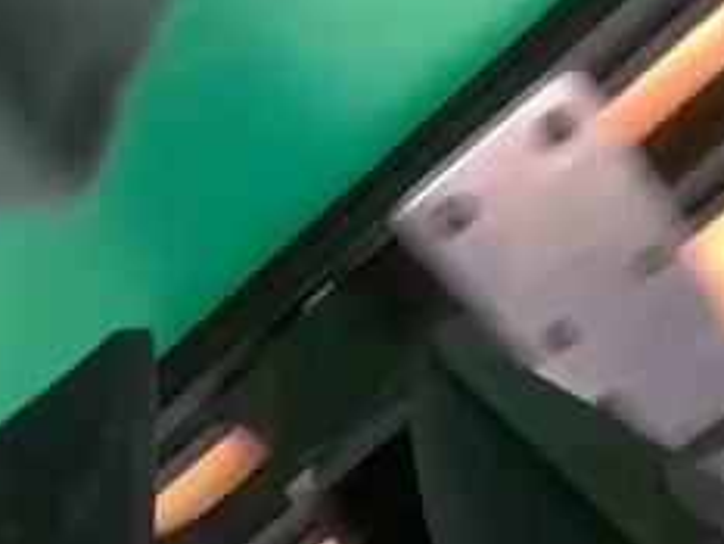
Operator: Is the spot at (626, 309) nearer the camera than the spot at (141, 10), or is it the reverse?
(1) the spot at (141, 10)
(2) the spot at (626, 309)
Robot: (1)
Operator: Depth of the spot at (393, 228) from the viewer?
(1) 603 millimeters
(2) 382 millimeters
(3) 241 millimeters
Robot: (3)
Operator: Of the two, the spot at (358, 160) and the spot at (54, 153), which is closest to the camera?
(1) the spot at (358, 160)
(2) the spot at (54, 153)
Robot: (2)
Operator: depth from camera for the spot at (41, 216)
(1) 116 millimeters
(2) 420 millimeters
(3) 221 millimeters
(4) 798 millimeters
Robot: (3)
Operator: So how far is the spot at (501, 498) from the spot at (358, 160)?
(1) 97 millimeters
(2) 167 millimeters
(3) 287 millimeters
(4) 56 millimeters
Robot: (2)
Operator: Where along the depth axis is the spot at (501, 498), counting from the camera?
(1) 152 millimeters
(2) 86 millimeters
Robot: (2)
